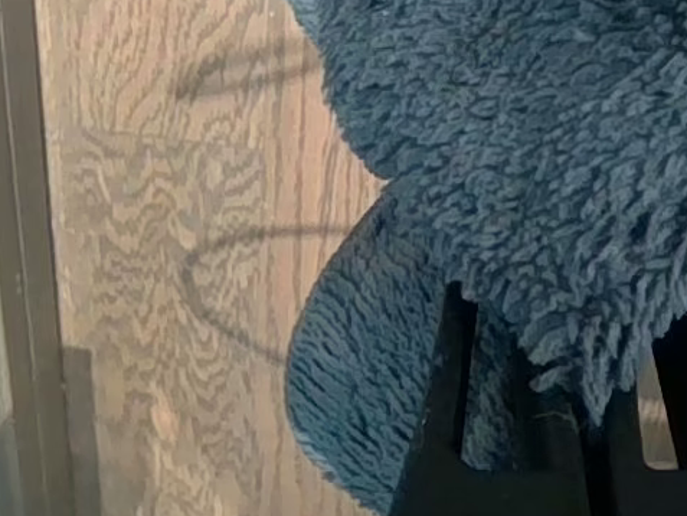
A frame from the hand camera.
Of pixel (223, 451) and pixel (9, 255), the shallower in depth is pixel (9, 255).
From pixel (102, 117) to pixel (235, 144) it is 7.2 cm.
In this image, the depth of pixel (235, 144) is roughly 52.7 cm.
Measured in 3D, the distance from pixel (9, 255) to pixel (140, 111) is 10.2 cm.
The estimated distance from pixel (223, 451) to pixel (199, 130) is 22.6 cm.
